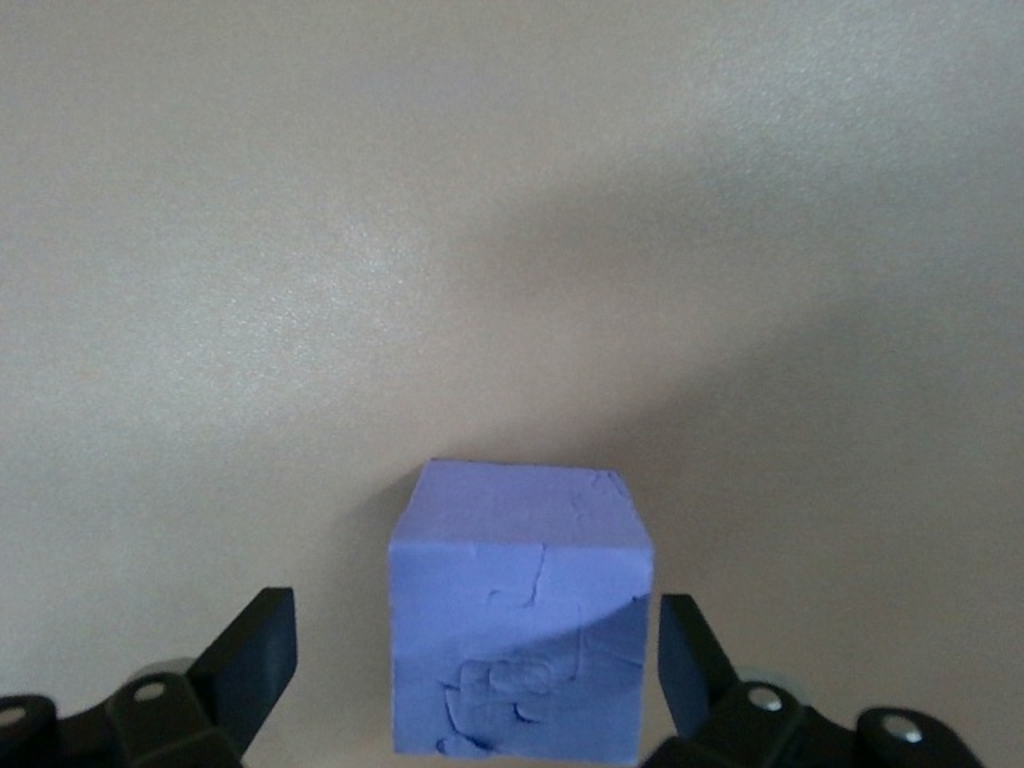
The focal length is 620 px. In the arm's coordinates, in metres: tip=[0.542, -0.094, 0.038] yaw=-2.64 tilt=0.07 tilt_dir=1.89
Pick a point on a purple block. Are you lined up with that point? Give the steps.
Purple block: at (520, 632)
Spot straight below the gripper: (478, 625)
Offset right in the image ≈ 0.012 m
Offset up in the image ≈ 0.007 m
Image right, in the arm's axes = (cos(yaw), sin(yaw)) = (cos(-2.64), sin(-2.64)) = (-0.877, -0.481)
Image up, in the arm's axes = (-sin(yaw), cos(yaw)) = (0.481, -0.877)
Move = offset right × image right + offset up × image up = 0.012 × (-0.877, -0.481) + 0.007 × (0.481, -0.877) = (-0.007, -0.012) m
Goal = tip + move = (0.542, -0.094) + (-0.007, -0.012) = (0.535, -0.106) m
Distance to move = √((-0.007)² + (-0.012)²) = 0.014 m
Lined up (within 0.02 m)? 0.014 < 0.02, so yes
